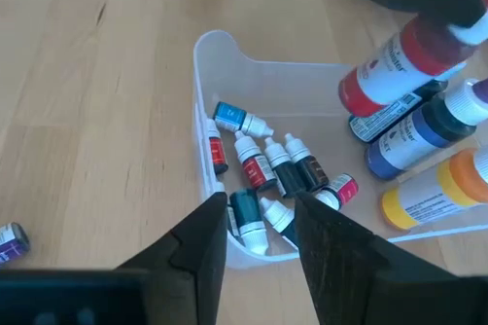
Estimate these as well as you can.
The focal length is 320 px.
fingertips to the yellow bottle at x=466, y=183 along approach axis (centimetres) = 7.6
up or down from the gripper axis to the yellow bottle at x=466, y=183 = down
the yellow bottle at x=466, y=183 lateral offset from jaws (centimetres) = 13.1 to the right
